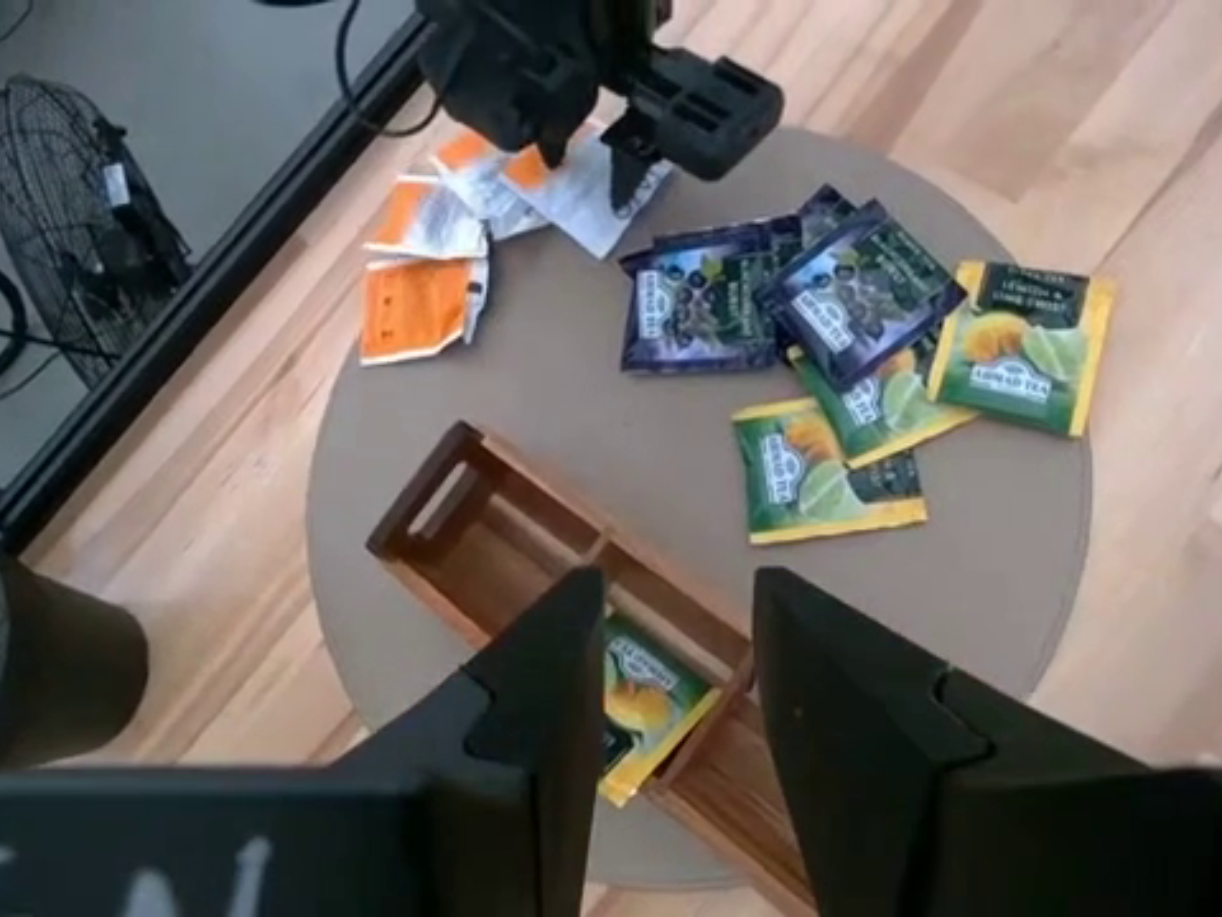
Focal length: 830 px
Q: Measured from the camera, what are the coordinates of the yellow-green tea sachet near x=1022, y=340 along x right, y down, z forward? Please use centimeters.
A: (18.2, -5.5, 36.0)
